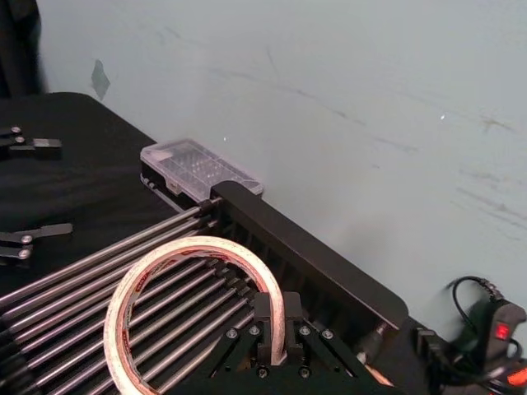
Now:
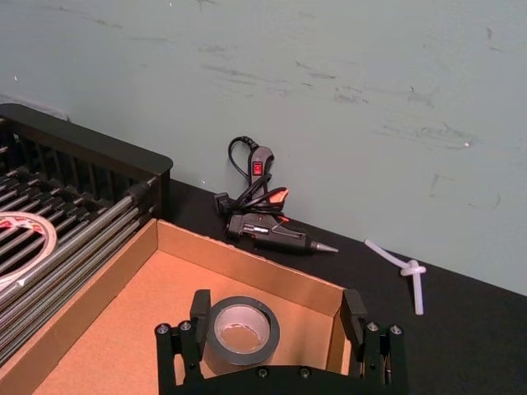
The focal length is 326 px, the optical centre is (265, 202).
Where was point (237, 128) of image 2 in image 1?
[479, 268]
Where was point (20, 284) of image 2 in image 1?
out of view
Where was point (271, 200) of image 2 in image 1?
[510, 379]
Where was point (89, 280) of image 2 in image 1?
out of view
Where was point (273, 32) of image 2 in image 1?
out of view
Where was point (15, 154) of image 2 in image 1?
[220, 229]
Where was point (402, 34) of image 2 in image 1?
out of view
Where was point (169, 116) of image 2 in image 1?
[384, 223]
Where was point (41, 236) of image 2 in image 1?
hidden
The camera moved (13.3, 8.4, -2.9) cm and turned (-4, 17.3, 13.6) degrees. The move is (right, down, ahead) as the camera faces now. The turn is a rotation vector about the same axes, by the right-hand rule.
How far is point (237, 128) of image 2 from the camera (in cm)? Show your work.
In image 1: (479, 268)
Lens distortion: small
Without the rotation = (479, 268) rotated by (4, -17.3, -13.6) degrees = (363, 203)
Shift in x = 363 - 237 = 126 px
Pixels from centre = 363 - 265 = 98 px
Depth = (focal length * move right - pixels from centre * move ahead) / shift = (326 * 13.3 - 98 * (-2.9)) / 126 = (4335.8 - (-284.2)) / 126 = 4620 / 126 = 36.7 cm
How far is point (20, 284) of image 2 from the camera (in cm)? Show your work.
In image 1: out of view, so can't triangulate
Estimated depth ~ 19.4 cm
